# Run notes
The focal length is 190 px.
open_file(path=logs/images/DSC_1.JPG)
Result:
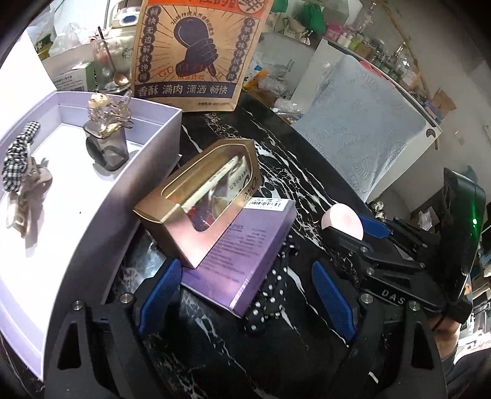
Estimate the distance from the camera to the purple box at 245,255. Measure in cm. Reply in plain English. The purple box at 245,255 sits 10.9 cm from the camera.
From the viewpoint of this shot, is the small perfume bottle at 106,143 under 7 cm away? no
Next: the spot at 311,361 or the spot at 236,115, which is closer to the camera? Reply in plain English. Looking at the spot at 311,361 and the spot at 236,115, the camera sits closer to the spot at 311,361.
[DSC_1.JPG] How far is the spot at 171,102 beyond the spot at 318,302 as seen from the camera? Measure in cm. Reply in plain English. Depth-wise, the spot at 171,102 exceeds the spot at 318,302 by 5.9 cm.
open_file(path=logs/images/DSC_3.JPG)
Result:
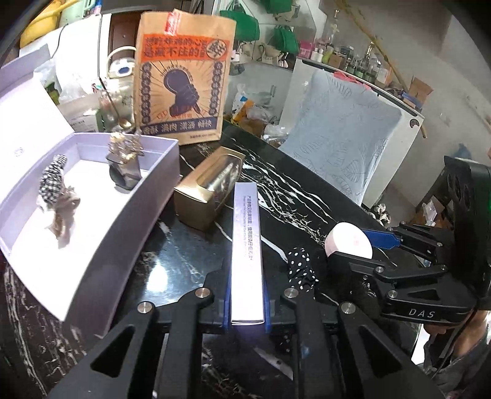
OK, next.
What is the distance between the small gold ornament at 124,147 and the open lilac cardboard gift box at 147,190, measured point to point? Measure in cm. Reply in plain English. The 3D distance between the small gold ornament at 124,147 and the open lilac cardboard gift box at 147,190 comes to 7.6 cm.
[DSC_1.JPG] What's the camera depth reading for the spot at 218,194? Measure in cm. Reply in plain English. Measured from the camera, the spot at 218,194 is 12.1 cm away.
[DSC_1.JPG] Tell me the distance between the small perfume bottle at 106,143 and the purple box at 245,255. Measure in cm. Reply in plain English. The direct distance between the small perfume bottle at 106,143 and the purple box at 245,255 works out to 14.4 cm.
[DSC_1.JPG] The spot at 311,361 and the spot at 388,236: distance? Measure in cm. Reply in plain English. distance from the spot at 311,361 to the spot at 388,236 is roughly 15.2 cm
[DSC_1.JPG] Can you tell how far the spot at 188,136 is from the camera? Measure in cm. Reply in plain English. The depth of the spot at 188,136 is 20.7 cm.
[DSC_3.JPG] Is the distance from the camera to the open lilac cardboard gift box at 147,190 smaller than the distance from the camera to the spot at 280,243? yes
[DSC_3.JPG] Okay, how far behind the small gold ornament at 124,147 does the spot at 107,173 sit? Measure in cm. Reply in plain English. The depth of the spot at 107,173 minus the depth of the small gold ornament at 124,147 comes out to 4.4 cm.
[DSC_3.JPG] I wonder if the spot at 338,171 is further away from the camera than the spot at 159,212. yes
